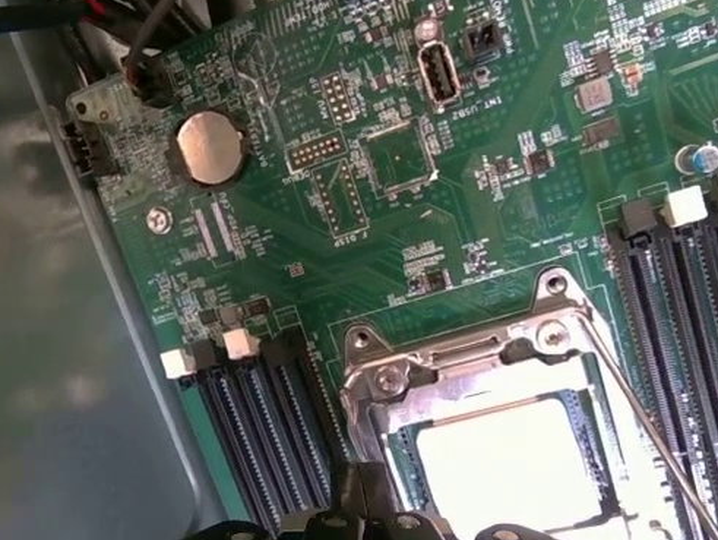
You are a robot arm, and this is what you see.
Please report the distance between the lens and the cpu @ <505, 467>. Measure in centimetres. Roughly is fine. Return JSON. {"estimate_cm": 16}
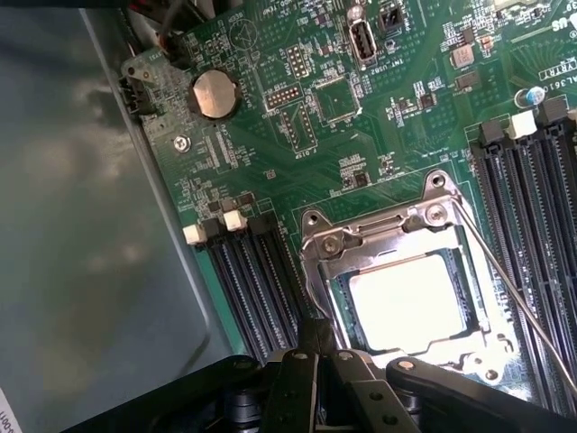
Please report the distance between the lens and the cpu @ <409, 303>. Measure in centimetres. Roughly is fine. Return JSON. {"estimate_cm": 16}
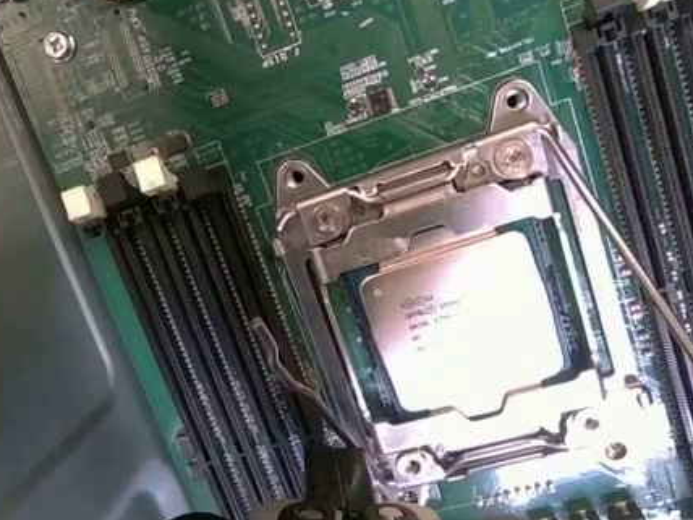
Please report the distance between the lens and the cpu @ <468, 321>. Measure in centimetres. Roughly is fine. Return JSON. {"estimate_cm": 16}
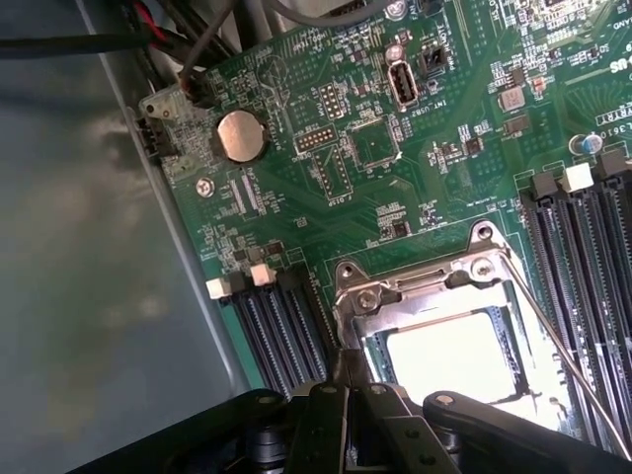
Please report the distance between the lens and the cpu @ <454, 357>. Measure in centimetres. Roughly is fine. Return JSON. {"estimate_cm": 16}
